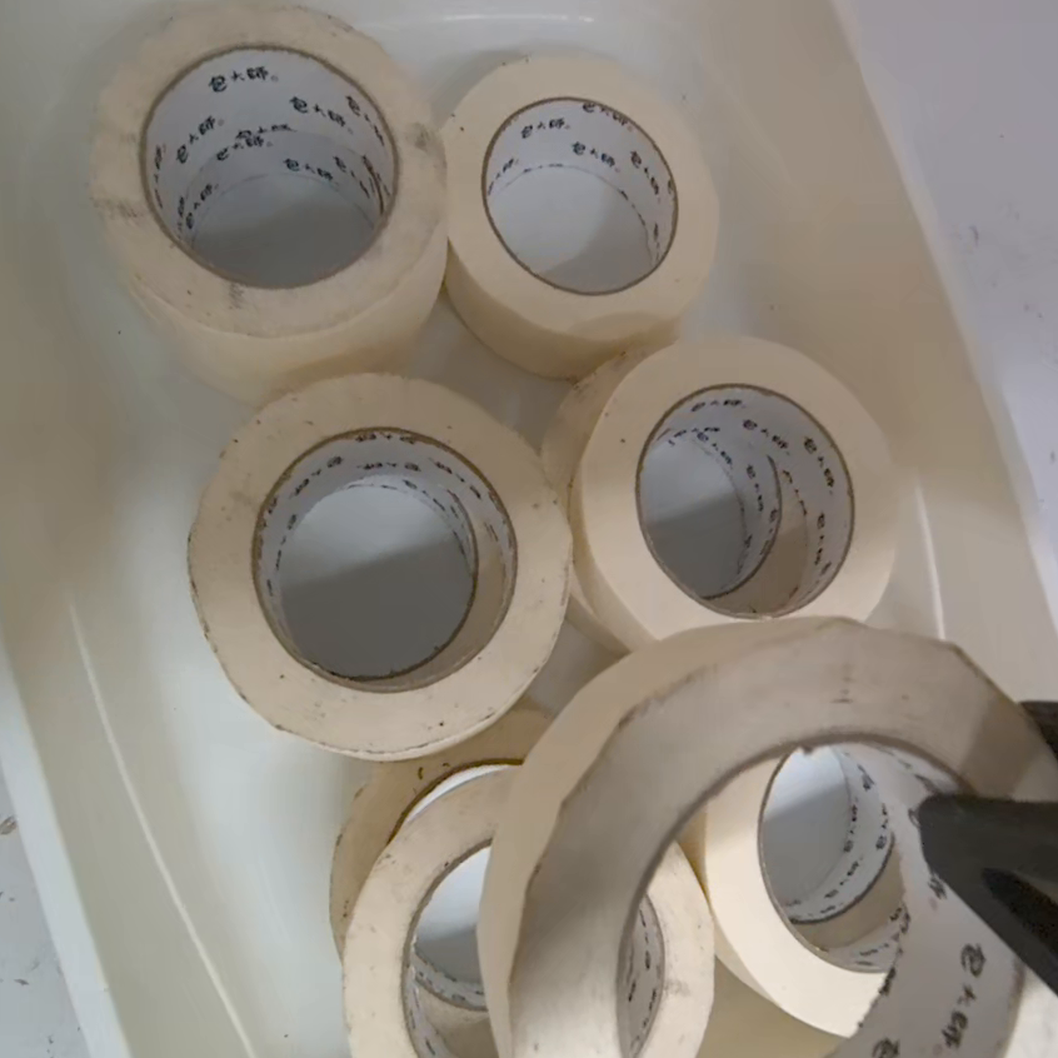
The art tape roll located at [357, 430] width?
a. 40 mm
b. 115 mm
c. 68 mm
b
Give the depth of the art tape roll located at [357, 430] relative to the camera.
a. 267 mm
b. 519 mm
a
